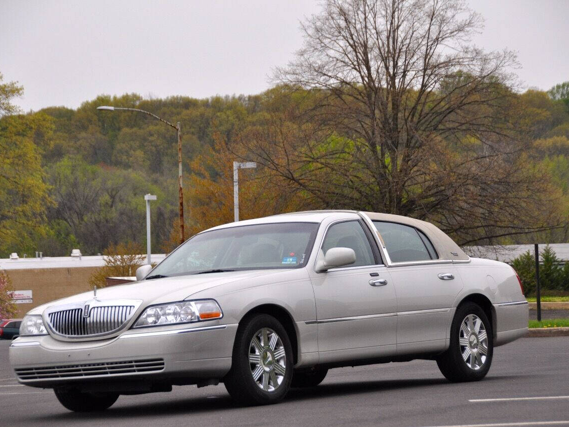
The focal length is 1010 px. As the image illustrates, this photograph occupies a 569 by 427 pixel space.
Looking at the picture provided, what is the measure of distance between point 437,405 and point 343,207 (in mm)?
26624

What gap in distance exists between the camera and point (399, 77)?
3608cm

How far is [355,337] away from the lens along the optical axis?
9.43 meters

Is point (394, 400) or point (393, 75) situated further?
point (393, 75)

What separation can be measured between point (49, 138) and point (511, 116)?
94.3 ft

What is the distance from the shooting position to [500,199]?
33508 mm

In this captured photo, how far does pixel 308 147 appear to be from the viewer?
3487 centimetres

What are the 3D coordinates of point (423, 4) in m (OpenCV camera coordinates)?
(5.00, -7.55, 36.33)

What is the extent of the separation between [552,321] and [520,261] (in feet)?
83.3

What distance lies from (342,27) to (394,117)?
3.69 metres

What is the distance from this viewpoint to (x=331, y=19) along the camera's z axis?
3596 centimetres

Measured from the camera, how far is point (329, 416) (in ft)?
25.7

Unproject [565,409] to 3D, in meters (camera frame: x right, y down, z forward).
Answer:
(2.14, 1.49, 7.66)

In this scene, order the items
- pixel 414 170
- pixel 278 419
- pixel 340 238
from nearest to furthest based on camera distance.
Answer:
pixel 278 419 < pixel 340 238 < pixel 414 170

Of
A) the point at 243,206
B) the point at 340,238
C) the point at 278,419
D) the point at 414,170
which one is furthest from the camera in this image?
the point at 243,206

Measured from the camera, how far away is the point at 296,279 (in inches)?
356

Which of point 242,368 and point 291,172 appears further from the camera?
point 291,172

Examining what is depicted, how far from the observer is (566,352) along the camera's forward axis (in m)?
15.5

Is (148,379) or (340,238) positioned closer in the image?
(148,379)

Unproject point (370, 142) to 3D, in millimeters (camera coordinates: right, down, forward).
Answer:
(2970, -2443, 34616)

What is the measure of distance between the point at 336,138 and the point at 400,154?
9.99 ft

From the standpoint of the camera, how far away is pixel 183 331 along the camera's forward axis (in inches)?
320

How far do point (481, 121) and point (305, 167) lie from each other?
6.46 meters
